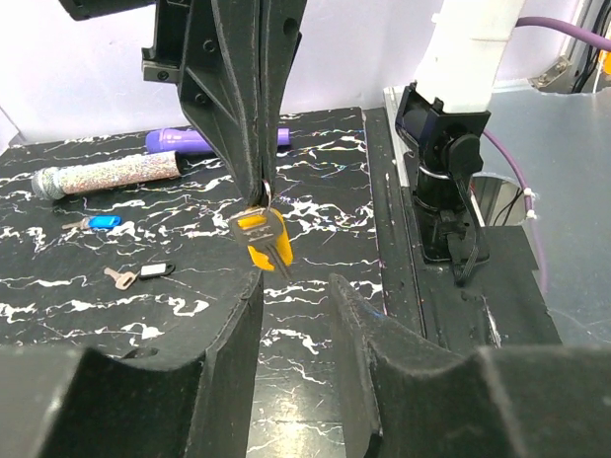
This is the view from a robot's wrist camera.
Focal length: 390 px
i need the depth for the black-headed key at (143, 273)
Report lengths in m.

0.471 meters

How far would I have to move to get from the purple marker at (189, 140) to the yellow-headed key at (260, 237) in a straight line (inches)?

19.0 inches

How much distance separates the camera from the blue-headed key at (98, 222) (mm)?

552 millimeters

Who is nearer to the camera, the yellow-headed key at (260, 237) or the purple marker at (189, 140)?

The yellow-headed key

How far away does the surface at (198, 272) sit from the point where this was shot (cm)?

46.6 centimeters

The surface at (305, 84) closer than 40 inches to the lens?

Yes

